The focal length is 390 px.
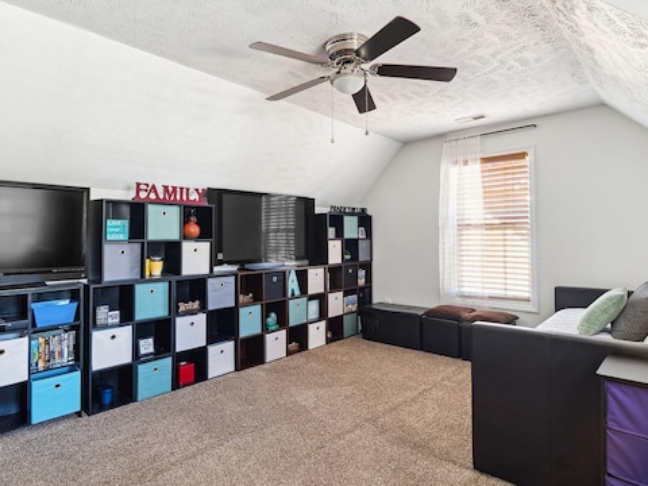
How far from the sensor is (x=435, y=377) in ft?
11.9

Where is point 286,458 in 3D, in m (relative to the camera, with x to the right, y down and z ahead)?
(-0.23, 1.29, 2.30)

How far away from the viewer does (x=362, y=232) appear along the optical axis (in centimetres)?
546

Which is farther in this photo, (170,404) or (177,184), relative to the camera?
(177,184)

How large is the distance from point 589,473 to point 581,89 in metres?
3.08

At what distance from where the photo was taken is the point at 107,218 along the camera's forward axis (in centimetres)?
312

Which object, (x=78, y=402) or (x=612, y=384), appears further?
(x=78, y=402)

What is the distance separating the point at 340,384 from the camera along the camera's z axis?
346 cm

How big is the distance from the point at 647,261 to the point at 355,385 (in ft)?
9.78

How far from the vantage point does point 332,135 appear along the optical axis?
429cm

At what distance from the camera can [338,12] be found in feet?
7.07

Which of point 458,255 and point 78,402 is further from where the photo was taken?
point 458,255

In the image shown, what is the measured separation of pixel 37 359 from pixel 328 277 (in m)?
3.11

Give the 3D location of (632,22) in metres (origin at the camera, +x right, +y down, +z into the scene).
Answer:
(1.24, -0.89, 1.60)

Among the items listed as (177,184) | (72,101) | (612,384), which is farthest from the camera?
(177,184)

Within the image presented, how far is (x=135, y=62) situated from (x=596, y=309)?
3.57 m

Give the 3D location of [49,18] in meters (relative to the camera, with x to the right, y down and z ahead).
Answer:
(-1.58, -1.29, 2.16)

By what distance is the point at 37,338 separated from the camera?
270cm

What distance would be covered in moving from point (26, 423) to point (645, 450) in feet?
11.6

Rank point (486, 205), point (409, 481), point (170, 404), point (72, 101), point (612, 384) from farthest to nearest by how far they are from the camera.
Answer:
1. point (486, 205)
2. point (170, 404)
3. point (72, 101)
4. point (409, 481)
5. point (612, 384)

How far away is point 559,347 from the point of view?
190 cm

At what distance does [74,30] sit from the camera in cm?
227

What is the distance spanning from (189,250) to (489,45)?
2854mm
